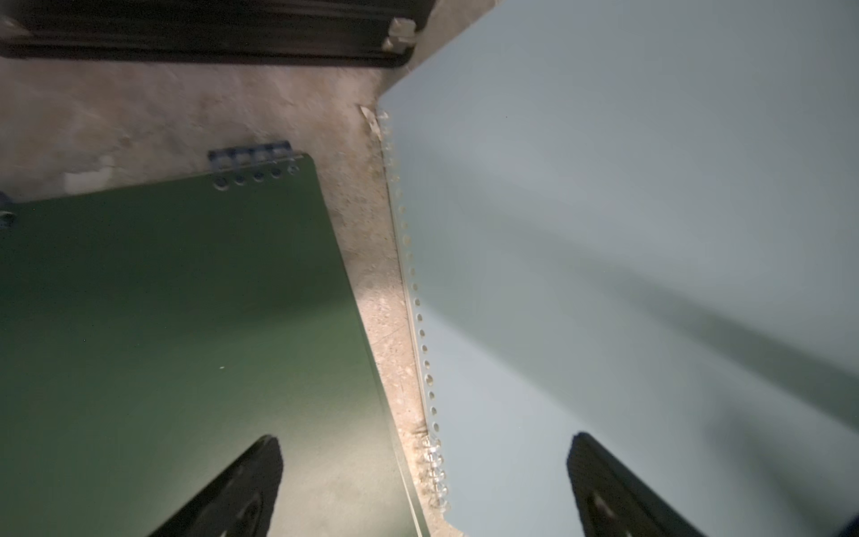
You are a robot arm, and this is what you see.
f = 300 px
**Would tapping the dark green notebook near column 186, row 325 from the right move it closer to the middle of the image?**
no

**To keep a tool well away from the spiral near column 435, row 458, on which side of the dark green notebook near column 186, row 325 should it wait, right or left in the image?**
left

